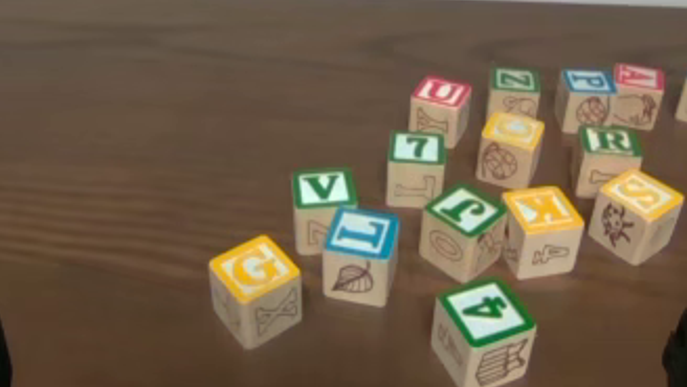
1. Is it untrue that the blue-lettered cube near (361,239) is not right of the block near (482,335)?
no
2. If this photo were printed on thin paper and viewed from the back against a light, which side would the block near (482,335) be on, left or right?
left
3. To drag a selection box from the center of the blue-lettered cube near (361,239) to the center of the block near (482,335) in top-origin pixel coordinates, would the y displacement be positive or negative?
positive
4. Does a band rising from the image's bottom edge touch the blue-lettered cube near (361,239) before it touches the block near (482,335)?
no
